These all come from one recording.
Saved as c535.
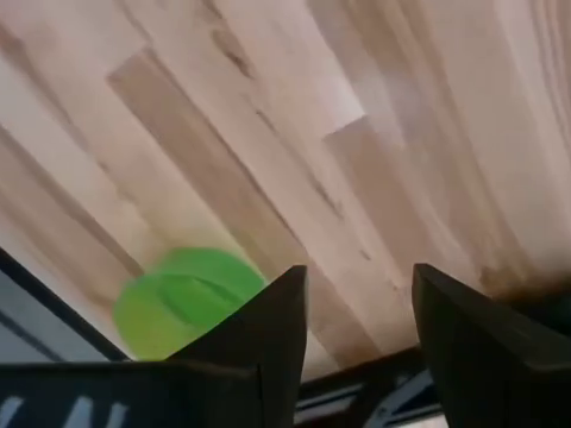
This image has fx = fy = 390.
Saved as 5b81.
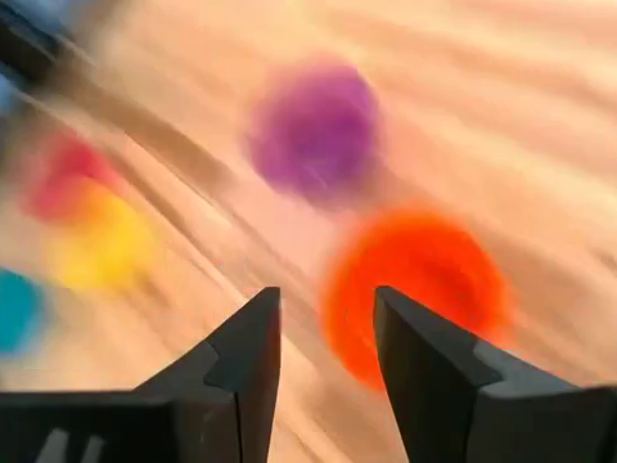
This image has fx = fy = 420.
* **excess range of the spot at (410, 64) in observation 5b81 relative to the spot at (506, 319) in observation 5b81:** 3.6 in
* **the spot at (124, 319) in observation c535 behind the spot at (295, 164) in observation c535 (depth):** 4.3 in
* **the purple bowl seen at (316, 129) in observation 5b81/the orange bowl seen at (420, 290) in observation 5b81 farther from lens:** the purple bowl
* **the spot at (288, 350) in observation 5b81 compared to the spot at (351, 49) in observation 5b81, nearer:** the spot at (288, 350) in observation 5b81
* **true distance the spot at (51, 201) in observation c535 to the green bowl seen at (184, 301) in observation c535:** 5.1 in
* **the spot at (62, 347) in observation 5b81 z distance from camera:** 19.0 in
